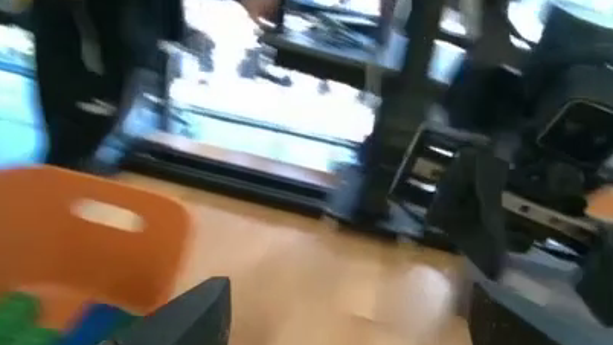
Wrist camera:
pixel (x=461, y=226) z distance from camera (centimetres) = 33.3
direct distance pixel (x=488, y=5)–pixel (x=160, y=270) (centimetres) = 41.8
distant one of pixel (x=160, y=270), pixel (x=563, y=103) = pixel (x=160, y=270)
